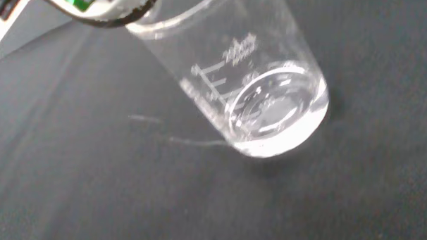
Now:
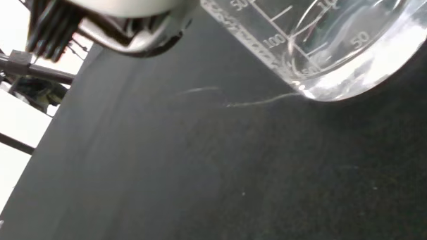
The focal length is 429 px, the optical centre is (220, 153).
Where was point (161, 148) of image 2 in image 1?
[104, 162]
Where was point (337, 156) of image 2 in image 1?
[256, 195]
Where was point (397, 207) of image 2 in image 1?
[291, 232]
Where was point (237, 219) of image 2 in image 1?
[181, 229]
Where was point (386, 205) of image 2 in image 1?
[285, 230]
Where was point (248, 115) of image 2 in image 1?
[189, 151]
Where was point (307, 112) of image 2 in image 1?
[236, 159]
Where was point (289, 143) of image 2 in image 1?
[223, 180]
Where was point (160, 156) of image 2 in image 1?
[104, 169]
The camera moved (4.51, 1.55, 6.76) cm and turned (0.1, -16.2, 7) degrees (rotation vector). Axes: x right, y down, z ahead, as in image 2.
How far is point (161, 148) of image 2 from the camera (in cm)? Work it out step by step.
Same point in image 1: (104, 162)
Lens distortion: small
Corrected for the turn = (104, 162) rotated by (-0.1, 16.2, -7) degrees = (230, 169)
Parallax in x = 230 - 161 = 69 px
Pixels from centre = 230 - 220 = 10 px
Depth = (focal length * move right - pixels from centre * move ahead) / parallax = (429 * 4.51 - 10 * 6.76) / 69 = (1934.79 - 67.6) / 69 = 1867.19 / 69 = 27.1 cm
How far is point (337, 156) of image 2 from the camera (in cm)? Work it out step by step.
Same point in image 1: (256, 195)
Lens distortion: small
Corrected for the turn = (256, 195) rotated by (-0.1, 16.2, -7) degrees = (390, 186)
Parallax in x = 390 - 337 = 53 px
Pixels from centre = 390 - 220 = 170 px
Depth = (focal length * move right - pixels from centre * move ahead) / parallax = (429 * 4.51 - 170 * 6.76) / 53 = (1934.79 - 1149.2) / 53 = 785.59 / 53 = 14.8 cm
